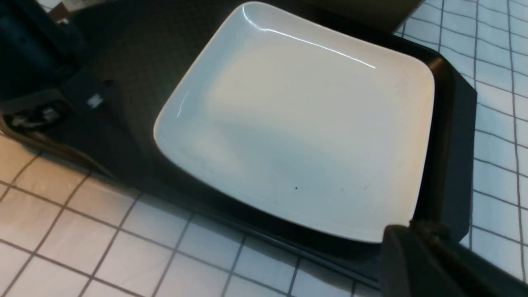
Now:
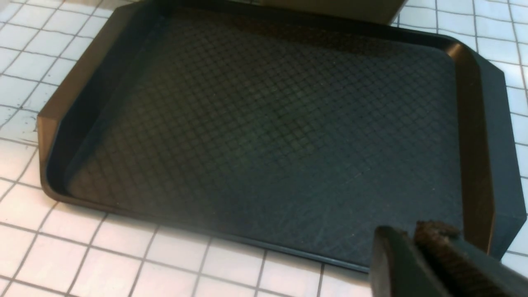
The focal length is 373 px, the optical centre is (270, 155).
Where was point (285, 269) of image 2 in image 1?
[261, 257]
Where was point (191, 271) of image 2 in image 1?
[167, 246]
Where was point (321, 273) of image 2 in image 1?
[297, 266]
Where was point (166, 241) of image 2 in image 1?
[146, 210]
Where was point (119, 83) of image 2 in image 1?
[115, 46]
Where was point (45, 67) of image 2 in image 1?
hidden
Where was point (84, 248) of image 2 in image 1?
[57, 208]
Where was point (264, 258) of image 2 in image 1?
[242, 243]
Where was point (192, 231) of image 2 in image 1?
[173, 207]
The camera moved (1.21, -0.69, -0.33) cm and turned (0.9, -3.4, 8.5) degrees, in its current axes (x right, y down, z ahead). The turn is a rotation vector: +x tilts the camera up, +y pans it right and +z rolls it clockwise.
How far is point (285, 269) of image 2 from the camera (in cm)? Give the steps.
Match in image 1: (261, 257)
Lens distortion: small
Corrected for the turn = (261, 257) rotated by (-0.9, 3.4, -8.5) degrees = (299, 262)
Parallax in x = 299 − 285 = 14 px
Pixels from centre = 299 − 270 = 29 px
Depth = (focal length × move right − pixels from centre × move ahead) / parallax = (373 × 1.21 − 29 × (-0.33)) / 14 = (451.33 − (-9.57)) / 14 = 460.9 / 14 = 32.9 cm
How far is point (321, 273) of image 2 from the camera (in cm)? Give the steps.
Match in image 1: (297, 266)
Lens distortion: small
Corrected for the turn = (297, 266) rotated by (-0.9, 3.4, -8.5) degrees = (336, 266)
Parallax in x = 336 − 321 = 15 px
Pixels from centre = 336 − 270 = 66 px
Depth = (focal length × move right − pixels from centre × move ahead) / parallax = (373 × 1.21 − 66 × (-0.33)) / 15 = (451.33 − (-21.78)) / 15 = 473.11 / 15 = 31.5 cm
